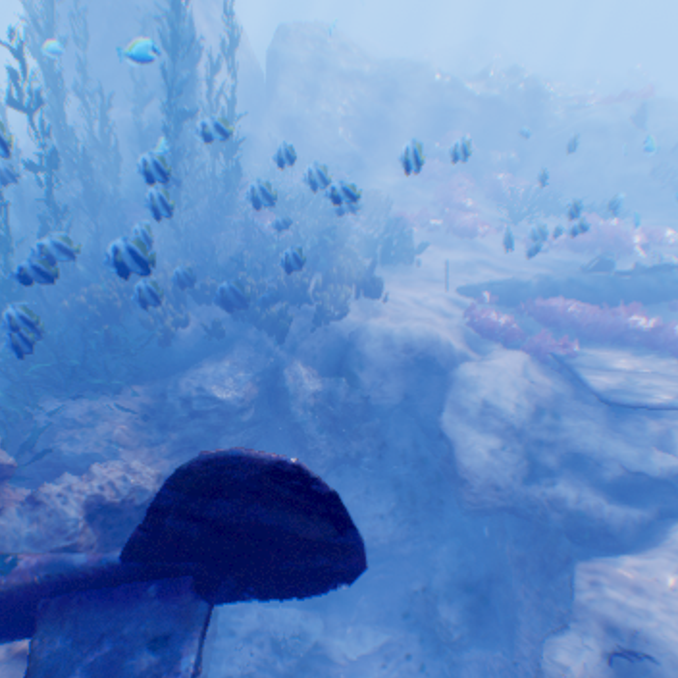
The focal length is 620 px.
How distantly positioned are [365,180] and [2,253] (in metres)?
15.6

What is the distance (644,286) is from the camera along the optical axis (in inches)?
645

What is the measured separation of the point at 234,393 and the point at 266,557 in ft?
23.3

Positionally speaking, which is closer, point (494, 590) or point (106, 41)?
point (494, 590)

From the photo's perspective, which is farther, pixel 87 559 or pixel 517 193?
pixel 517 193

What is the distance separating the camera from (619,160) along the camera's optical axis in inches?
1053

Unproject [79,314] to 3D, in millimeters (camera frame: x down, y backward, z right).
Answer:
(-468, -12737, -5532)

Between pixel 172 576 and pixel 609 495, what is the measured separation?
29.6ft

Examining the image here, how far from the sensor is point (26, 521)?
6.92 meters

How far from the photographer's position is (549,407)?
12456 millimetres

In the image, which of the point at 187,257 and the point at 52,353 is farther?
the point at 187,257

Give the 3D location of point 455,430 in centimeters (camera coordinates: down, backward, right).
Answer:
(185, -1217, 221)

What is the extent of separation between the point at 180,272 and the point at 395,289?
23.1ft

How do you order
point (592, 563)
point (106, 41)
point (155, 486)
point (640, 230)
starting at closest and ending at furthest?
point (155, 486) < point (592, 563) < point (640, 230) < point (106, 41)

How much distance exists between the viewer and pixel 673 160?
1030 inches

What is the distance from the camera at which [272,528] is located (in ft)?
15.7

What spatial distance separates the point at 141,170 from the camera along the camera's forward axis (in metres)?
8.61

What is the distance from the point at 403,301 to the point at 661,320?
5.96m

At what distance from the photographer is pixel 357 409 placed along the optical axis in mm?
13284

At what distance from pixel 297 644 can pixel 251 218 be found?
1080 centimetres

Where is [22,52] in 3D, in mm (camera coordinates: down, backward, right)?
(-4963, -11095, -5637)

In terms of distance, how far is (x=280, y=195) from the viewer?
19010 millimetres

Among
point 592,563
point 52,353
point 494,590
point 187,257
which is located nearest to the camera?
point 592,563
